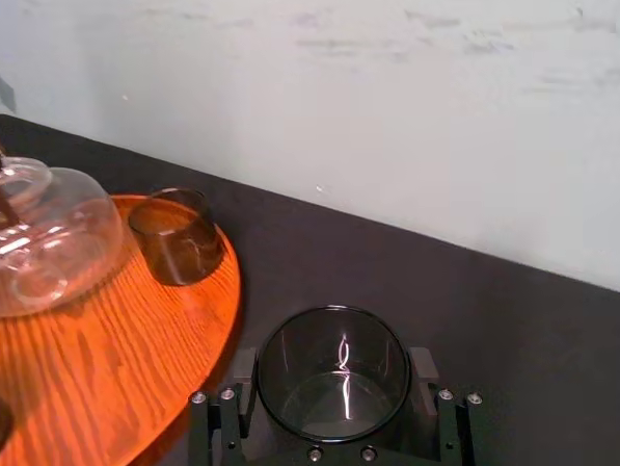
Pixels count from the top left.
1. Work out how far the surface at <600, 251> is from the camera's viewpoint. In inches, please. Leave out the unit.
12.4
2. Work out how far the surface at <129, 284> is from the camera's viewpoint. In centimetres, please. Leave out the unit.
36.0
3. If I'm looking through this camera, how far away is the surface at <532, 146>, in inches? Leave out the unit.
11.9
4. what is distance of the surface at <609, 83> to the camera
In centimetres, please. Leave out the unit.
25.8
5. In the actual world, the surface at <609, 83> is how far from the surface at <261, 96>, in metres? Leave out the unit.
0.291
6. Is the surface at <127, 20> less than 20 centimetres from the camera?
No
